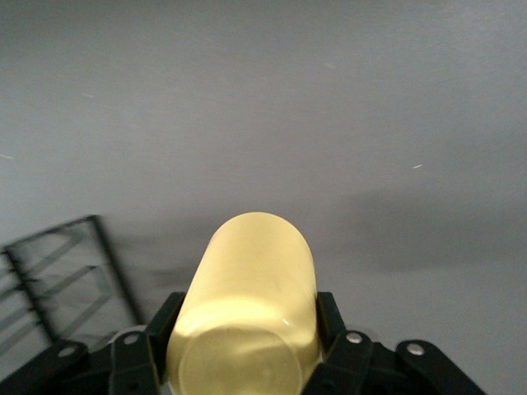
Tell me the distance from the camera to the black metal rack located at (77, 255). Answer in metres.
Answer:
0.378 metres
